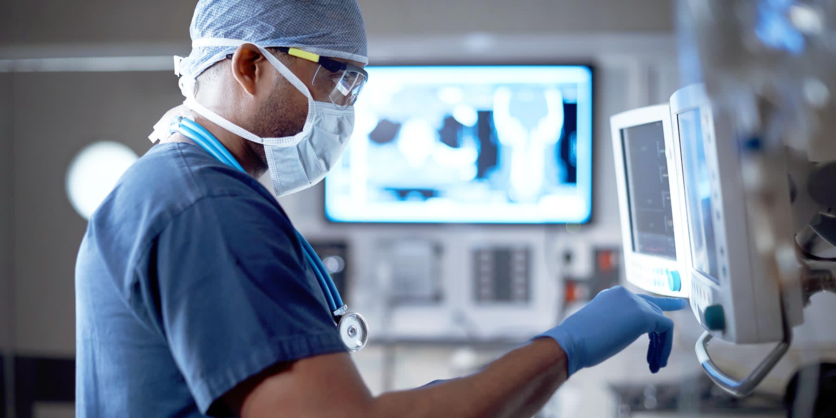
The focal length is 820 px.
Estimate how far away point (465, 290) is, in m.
2.266
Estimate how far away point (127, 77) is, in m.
2.194
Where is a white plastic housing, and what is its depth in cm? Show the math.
Pixel: (635, 258)
Edge pixels: (636, 109), (661, 293)
Apparent span = √((661 - 636)² + (293 - 109)²) = 186 px
Physical span ≈ 25.8 cm
Distance = focal length × physical span / apparent span = 820 × 25.8 / 186 = 113.7 cm
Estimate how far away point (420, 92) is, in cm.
220.5
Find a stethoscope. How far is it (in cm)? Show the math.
Pixel: (333, 297)
Edge pixels: (182, 116), (364, 345)
Apparent span = √((364 - 182)² + (345 - 116)²) = 293 px
Physical span ≈ 36.2 cm
Distance = focal length × physical span / apparent span = 820 × 36.2 / 293 = 101.3 cm
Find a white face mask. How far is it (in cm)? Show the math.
Pixel: (296, 149)
Edge pixels: (192, 45), (336, 162)
Apparent span = √((336 - 192)² + (162 - 45)²) = 186 px
Physical span ≈ 24.7 cm
Distance = focal length × physical span / apparent span = 820 × 24.7 / 186 = 108.9 cm
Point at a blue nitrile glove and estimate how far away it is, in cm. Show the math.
Pixel: (616, 328)
Edge pixels: (538, 336), (686, 304)
Apparent span = √((686 - 538)² + (336 - 304)²) = 151 px
Physical span ≈ 18.3 cm
Distance = focal length × physical span / apparent span = 820 × 18.3 / 151 = 99.4 cm
